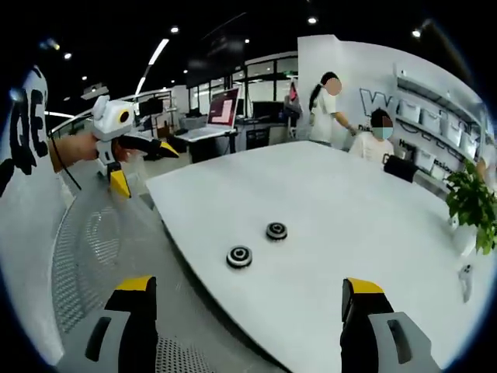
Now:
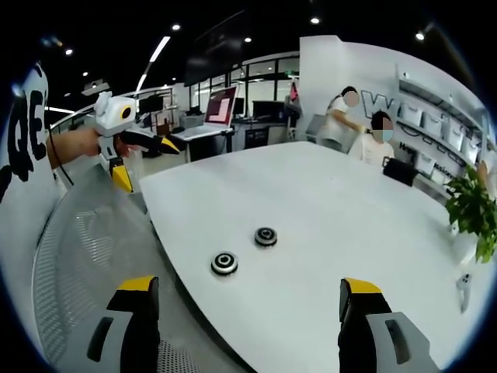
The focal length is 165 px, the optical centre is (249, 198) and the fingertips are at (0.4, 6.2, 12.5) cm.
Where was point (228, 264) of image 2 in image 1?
[243, 257]
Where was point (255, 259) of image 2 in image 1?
[268, 252]
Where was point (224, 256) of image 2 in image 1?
[239, 250]
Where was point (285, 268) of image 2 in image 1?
[296, 261]
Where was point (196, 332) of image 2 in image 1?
[210, 329]
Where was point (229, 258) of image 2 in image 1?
[244, 251]
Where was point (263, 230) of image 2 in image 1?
[274, 225]
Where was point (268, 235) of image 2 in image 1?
[279, 229]
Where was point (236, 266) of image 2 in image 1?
[250, 260]
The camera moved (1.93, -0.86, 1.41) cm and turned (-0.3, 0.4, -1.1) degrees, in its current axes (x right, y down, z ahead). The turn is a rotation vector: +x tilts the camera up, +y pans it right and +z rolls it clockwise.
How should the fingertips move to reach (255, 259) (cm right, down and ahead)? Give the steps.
In image 1: (268, 252)
Lens distortion: small
With the camera's turn undone = (268, 252) rotated by (0.3, -0.4, 1.1) degrees = (266, 251)
Shift in x = 266 − 255 = 11 px
Pixels from centre = 266 − 249 = 17 px
Depth = (focal length × move right − pixels from centre × move ahead) ÷ shift = (165 × 1.93 − 17 × 1.41) ÷ 11 = (318.45 − 23.97) ÷ 11 = 294.48 ÷ 11 = 26.8 cm
Right of the camera ≈ 1.1 cm
Down from the camera ≈ 10.3 cm
From the fingertips = (right, down, depth) − fingertips = (1.1, 10.3, 26.8) − (0.4, 6.2, 12.5) = (0.7, 4.1, 14.3) cm
Between the fingers? no
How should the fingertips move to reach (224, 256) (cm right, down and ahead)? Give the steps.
In image 1: (239, 250)
Lens distortion: too large to triangulate
Estimated depth ≈ 25.3 cm
Right of the camera ≈ -4.2 cm
Down from the camera ≈ 9.4 cm
From the fingertips = (right, down, depth) − fingertips = (-4.2, 9.4, 25.3) − (0.4, 6.2, 12.5) = (-4.6, 3.2, 12.8) cm
Between the fingers? no
